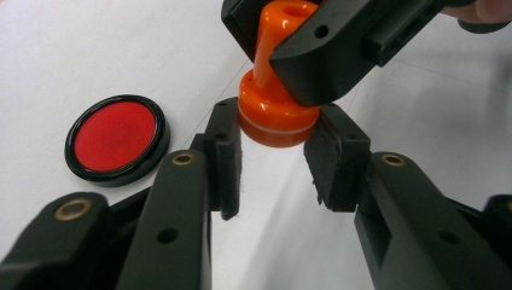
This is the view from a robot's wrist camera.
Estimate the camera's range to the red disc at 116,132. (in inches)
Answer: That's 7.0 inches.
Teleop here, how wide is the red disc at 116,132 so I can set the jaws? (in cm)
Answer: It's about 5.6 centimetres across.
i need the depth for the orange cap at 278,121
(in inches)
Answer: Approximately 3.1 inches.
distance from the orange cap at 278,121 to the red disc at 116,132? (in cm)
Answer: I get 14.3 centimetres.
